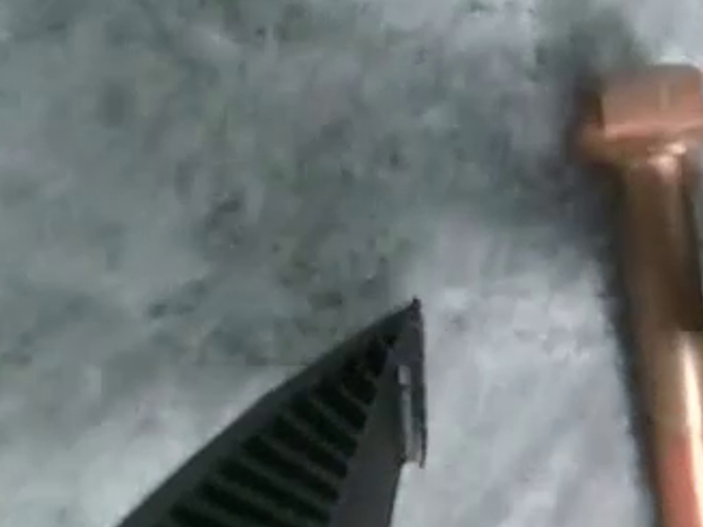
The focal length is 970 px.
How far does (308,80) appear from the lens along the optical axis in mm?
130

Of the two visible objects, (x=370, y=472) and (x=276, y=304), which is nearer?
(x=370, y=472)

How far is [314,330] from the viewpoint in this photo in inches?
5.19

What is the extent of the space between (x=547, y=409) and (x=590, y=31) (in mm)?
55

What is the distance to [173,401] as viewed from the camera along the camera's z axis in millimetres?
130

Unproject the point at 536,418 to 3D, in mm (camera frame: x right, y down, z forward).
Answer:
(26, 22, 137)

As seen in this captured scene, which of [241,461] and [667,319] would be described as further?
[667,319]

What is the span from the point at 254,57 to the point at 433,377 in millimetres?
49

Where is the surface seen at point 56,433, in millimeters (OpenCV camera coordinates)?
(-36, 21, 128)

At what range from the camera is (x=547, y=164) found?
5.33 inches

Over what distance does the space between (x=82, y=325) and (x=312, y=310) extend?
1.12 inches

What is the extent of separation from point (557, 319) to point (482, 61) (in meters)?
0.038

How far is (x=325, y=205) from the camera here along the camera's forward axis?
0.431 feet

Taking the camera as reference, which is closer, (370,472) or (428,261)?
(370,472)

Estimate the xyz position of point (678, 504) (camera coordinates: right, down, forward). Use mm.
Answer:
(45, 34, 134)

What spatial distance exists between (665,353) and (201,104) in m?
0.071

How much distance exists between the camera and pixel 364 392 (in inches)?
4.58

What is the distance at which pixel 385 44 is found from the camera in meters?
0.131

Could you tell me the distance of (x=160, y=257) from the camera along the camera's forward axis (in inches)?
5.07

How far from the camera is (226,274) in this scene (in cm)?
13.0

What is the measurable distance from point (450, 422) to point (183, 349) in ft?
0.122
